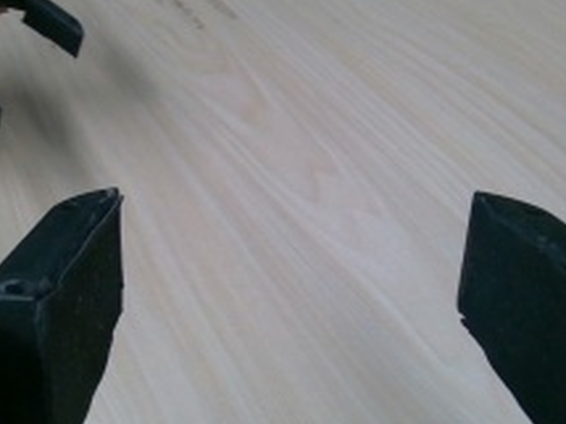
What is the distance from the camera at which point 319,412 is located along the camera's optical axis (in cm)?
26.9

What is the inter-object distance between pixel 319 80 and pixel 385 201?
0.108 meters

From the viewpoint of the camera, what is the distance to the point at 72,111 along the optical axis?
1.316ft

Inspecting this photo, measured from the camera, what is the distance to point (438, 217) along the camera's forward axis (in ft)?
1.052

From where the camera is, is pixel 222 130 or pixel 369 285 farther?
pixel 222 130

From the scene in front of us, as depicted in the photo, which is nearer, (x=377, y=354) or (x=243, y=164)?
(x=377, y=354)

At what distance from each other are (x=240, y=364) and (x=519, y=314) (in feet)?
0.702

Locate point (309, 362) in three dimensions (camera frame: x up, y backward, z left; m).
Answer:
(-0.072, -0.282, -0.012)

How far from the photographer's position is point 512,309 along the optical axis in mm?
89

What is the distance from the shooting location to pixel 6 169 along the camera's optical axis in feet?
1.237

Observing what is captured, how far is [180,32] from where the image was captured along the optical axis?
0.438 m

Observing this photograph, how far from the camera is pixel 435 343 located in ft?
0.926

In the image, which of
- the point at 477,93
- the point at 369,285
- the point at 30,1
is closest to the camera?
the point at 369,285

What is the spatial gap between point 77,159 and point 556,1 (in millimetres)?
350

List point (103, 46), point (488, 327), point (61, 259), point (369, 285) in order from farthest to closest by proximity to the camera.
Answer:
1. point (103, 46)
2. point (369, 285)
3. point (488, 327)
4. point (61, 259)

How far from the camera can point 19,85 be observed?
426mm

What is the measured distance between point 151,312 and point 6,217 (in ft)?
0.415

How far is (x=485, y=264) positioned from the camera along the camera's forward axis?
0.316 feet

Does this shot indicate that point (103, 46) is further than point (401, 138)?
Yes

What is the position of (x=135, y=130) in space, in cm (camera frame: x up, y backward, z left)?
(5.6, -38.4, 10.1)

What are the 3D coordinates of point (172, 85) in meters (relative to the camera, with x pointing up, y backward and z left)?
(0.092, -0.406, 0.080)

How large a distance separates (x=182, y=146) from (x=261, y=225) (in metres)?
0.084

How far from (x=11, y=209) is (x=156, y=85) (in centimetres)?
13.3
